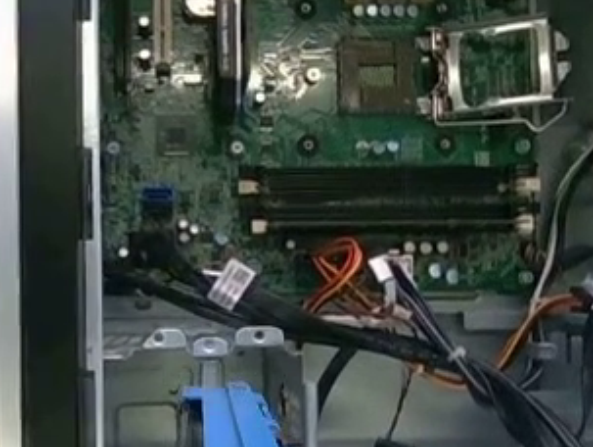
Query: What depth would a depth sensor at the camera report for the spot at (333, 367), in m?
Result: 0.396 meters
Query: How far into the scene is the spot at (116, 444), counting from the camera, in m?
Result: 0.414 meters
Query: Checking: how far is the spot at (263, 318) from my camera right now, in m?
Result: 0.347 meters
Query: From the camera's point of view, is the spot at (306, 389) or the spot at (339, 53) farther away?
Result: The spot at (339, 53)
